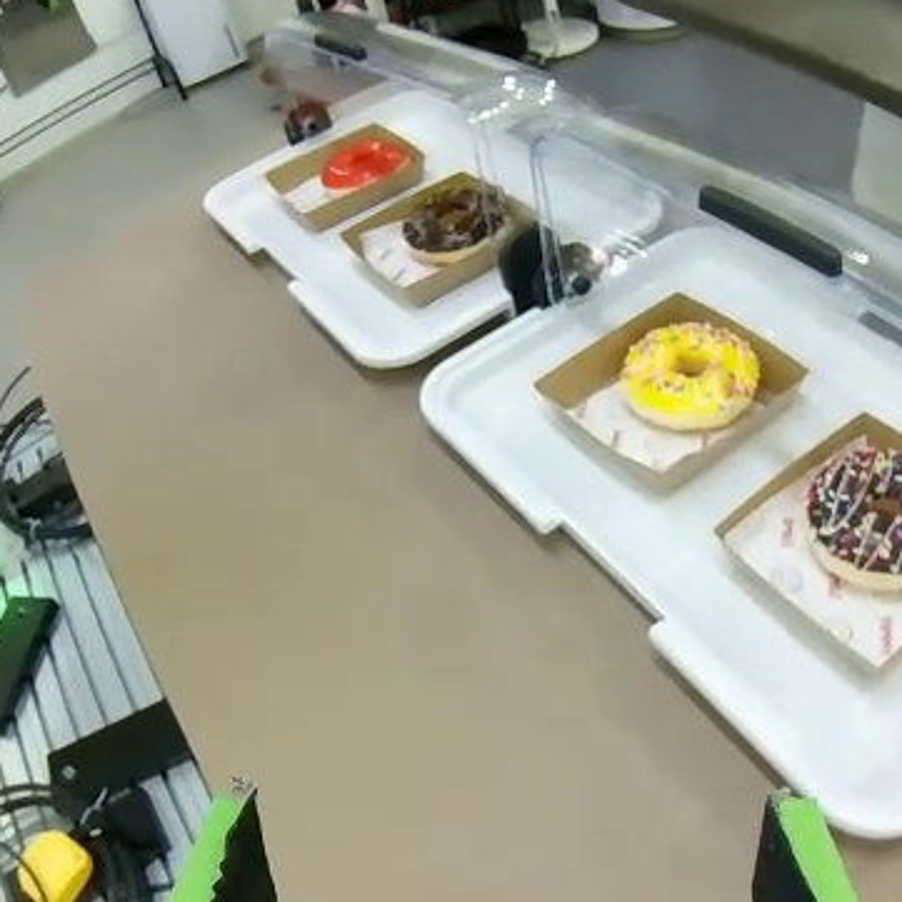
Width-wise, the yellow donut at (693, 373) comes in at 3.6 inches.
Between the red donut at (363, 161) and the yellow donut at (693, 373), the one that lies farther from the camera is the red donut.
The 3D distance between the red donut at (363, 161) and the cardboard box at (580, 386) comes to 16.8 inches.
